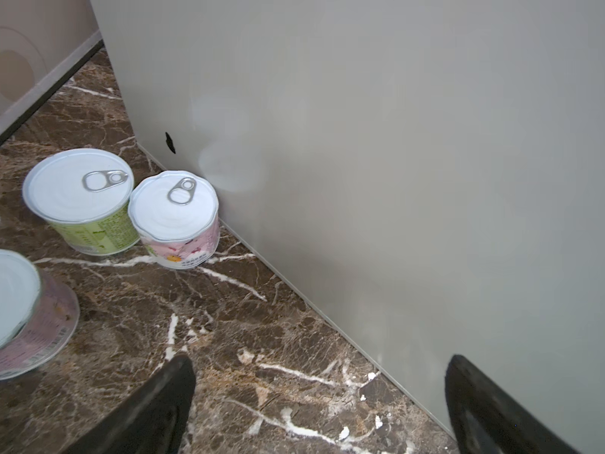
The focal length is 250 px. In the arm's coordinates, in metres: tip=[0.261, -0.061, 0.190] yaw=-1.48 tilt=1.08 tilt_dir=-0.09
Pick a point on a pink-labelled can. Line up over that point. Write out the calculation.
Pink-labelled can: pixel (17, 308)
Spot straight below the gripper: (253, 394)
Gap right in the image: about -0.172 m
Gap up in the image: about 0.045 m
Image right, in the arm's axes = (cos(yaw), sin(yaw)) = (cos(-1.48), sin(-1.48)) = (0.091, -0.996)
Image up, in the arm's axes = (-sin(yaw), cos(yaw)) = (0.996, 0.091)
Move = gap right * image right + gap up * image up = -0.172 * (0.091, -0.996) + 0.045 * (0.996, 0.091) = (0.029, 0.175) m
New position = tip + move = (0.261, -0.061) + (0.029, 0.175) = (0.290, 0.114) m
Length of the move = sqrt(0.029^2 + 0.175^2) = 0.177 m
Lined up already (within 0.02 m)? 0.177 >= 0.02, so no
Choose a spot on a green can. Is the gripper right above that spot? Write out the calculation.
Green can: pixel (78, 186)
Spot straight below the gripper: (253, 394)
Gap right in the image: about -0.177 m
Gap up in the image: about 0.143 m
Image right, in the arm's axes = (cos(yaw), sin(yaw)) = (cos(-1.48), sin(-1.48)) = (0.091, -0.996)
Image up, in the arm's axes = (-sin(yaw), cos(yaw)) = (0.996, 0.091)
Move = gap right * image right + gap up * image up = -0.177 * (0.091, -0.996) + 0.143 * (0.996, 0.091) = (0.126, 0.189) m
New position = tip + move = (0.261, -0.061) + (0.126, 0.189) = (0.387, 0.128) m
Length of the move = sqrt(0.126^2 + 0.189^2) = 0.227 m
Lined up (within 0.02 m)? 0.227 >= 0.02, so no
